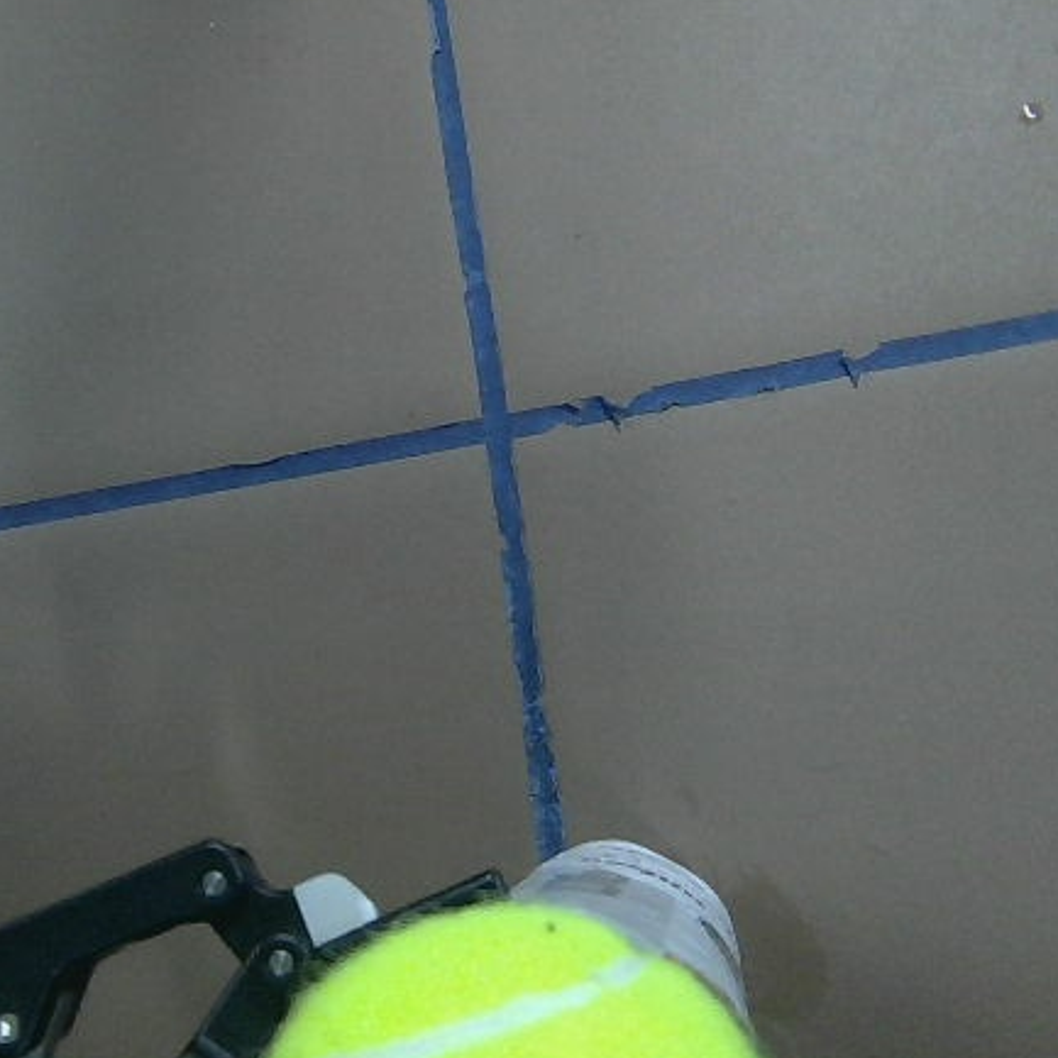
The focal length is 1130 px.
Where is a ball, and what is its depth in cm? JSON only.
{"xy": [499, 1017], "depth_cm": 11.3}
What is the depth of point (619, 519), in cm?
41.3
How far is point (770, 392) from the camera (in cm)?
40.6
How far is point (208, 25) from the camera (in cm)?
49.5
